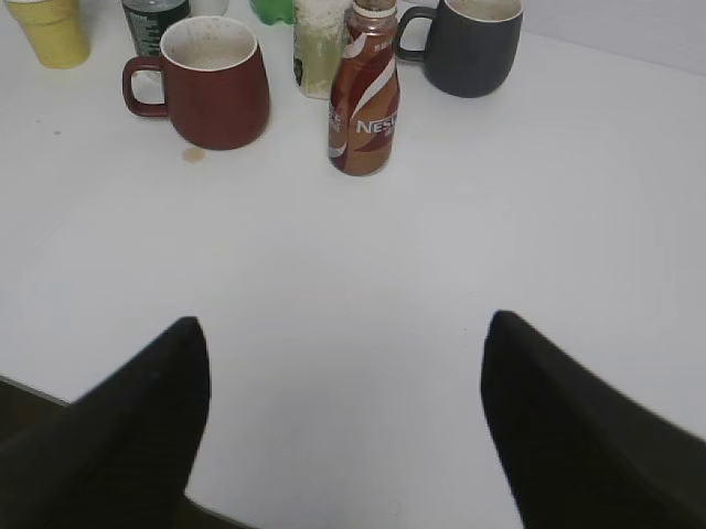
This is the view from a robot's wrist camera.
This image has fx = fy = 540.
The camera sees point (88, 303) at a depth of 0.380 meters.
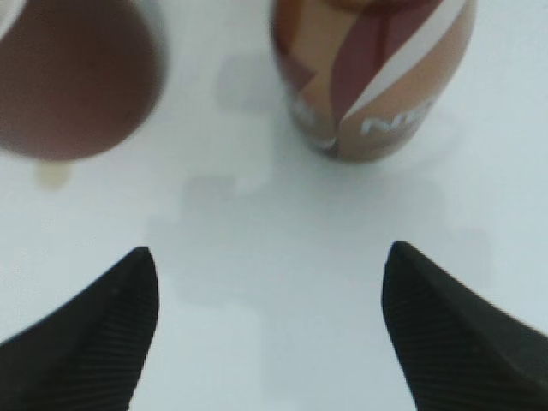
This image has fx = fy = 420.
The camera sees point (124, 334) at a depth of 0.098 meters.
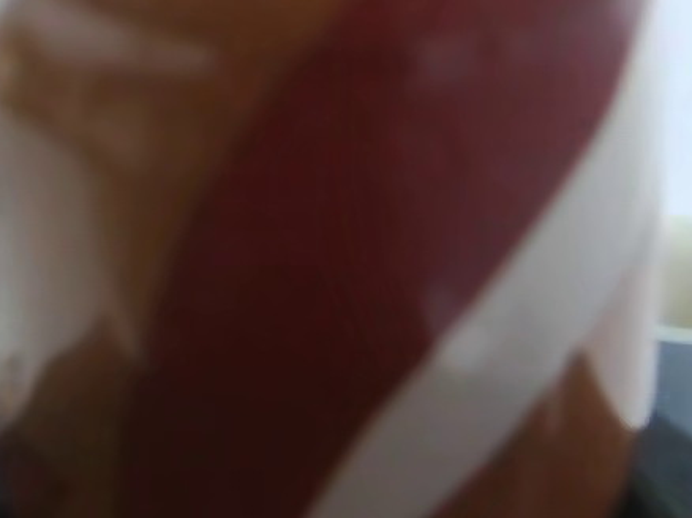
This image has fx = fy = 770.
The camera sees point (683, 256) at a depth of 0.278 meters.
